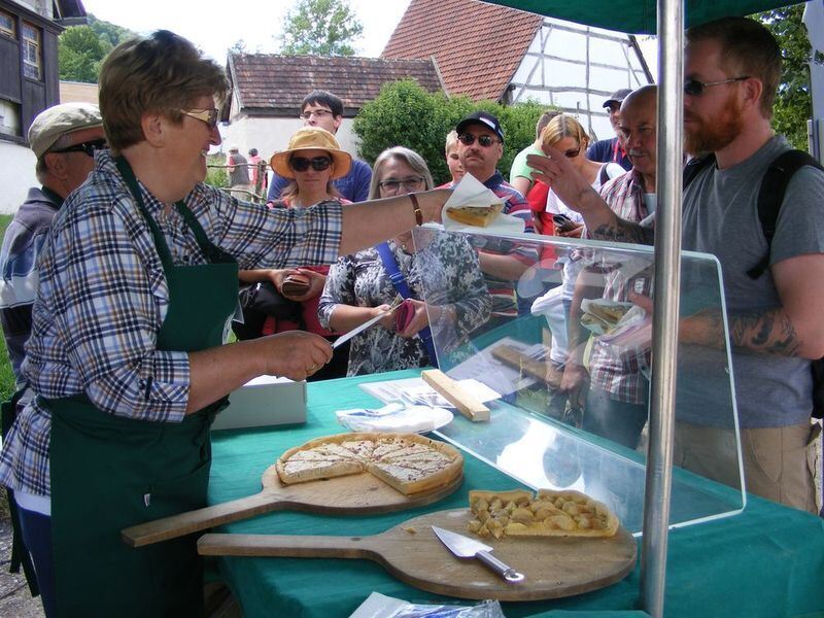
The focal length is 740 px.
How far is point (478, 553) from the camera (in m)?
1.280
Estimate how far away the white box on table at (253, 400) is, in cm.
218.8
